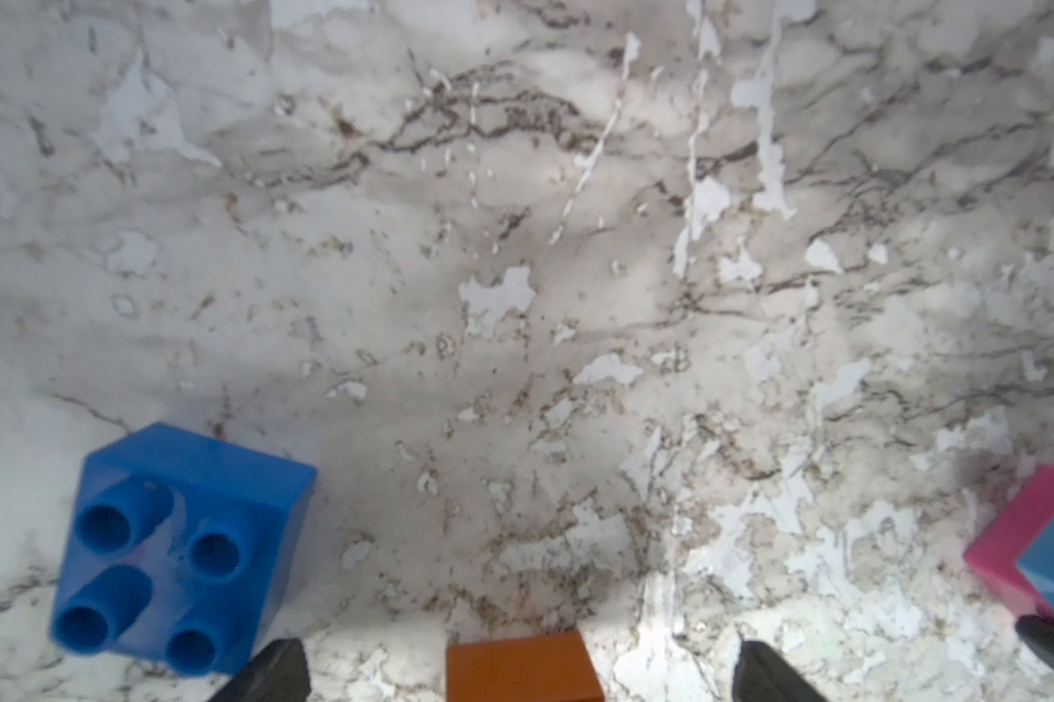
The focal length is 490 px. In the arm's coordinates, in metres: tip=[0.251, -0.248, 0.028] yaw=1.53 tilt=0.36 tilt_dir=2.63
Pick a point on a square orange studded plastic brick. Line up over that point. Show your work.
Square orange studded plastic brick: pixel (522, 686)
Going straight down, the gripper lands at: (497, 600)
Offset right in the picture ≈ 0.002 m
Offset up in the picture ≈ -0.006 m
Picture right, in the arm's axes = (cos(yaw), sin(yaw)) = (cos(1.53), sin(1.53)) = (0.041, 0.999)
Picture up, in the arm's axes = (-sin(yaw), cos(yaw)) = (-0.999, 0.041)
Move = offset right × picture right + offset up × picture up = 0.002 × (0.041, 0.999) + (-0.006) × (-0.999, 0.041) = (0.006, 0.002) m
New position = tip + move = (0.251, -0.248) + (0.006, 0.002) = (0.257, -0.246) m
Length of the move = √(0.006² + 0.002²) = 0.006 m
Lined up before moving (within 0.02 m)? 0.006 < 0.02, so yes
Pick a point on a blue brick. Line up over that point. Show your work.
Blue brick: pixel (190, 509)
Going straight down, the gripper lands at: (497, 600)
Offset right in the picture ≈ -0.054 m
Offset up in the picture ≈ 0.032 m
Picture right, in the arm's axes = (cos(yaw), sin(yaw)) = (cos(1.53), sin(1.53)) = (0.041, 0.999)
Picture up, in the arm's axes = (-sin(yaw), cos(yaw)) = (-0.999, 0.041)
Move = offset right × picture right + offset up × picture up = -0.054 × (0.041, 0.999) + 0.032 × (-0.999, 0.041) = (-0.034, -0.053) m
New position = tip + move = (0.251, -0.248) + (-0.034, -0.053) = (0.217, -0.301) m
Length of the move = √((-0.034)² + (-0.053)²) = 0.063 m
Lined up before moving (within 0.02 m)? 0.063 ≥ 0.02, so no
